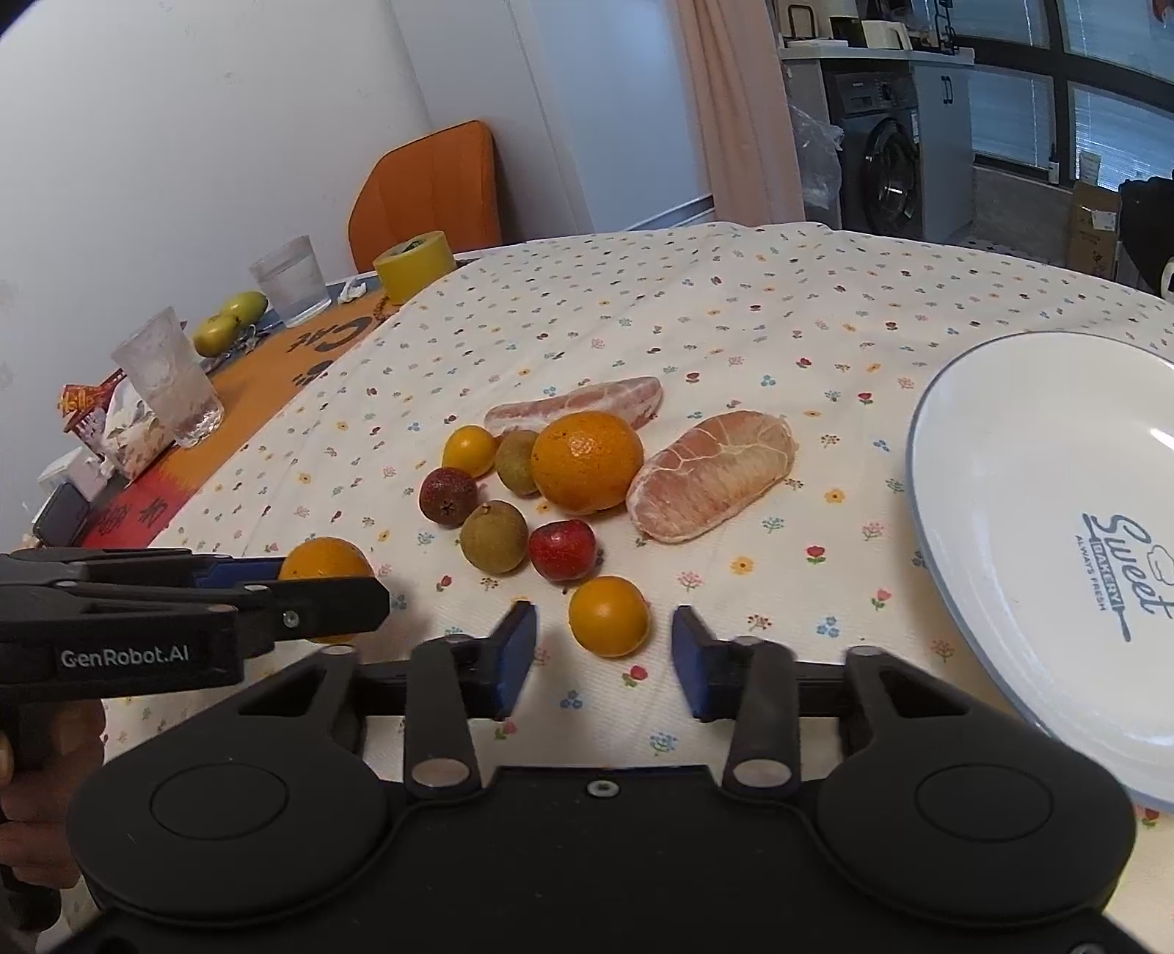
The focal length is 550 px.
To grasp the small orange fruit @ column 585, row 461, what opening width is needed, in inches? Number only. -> 1.6
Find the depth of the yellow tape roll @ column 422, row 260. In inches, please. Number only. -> 19.4
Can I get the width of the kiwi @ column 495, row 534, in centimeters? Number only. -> 2.7
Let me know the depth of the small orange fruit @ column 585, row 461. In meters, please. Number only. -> 0.204
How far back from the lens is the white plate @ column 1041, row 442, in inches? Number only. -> 6.7
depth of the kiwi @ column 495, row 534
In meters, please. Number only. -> 0.204
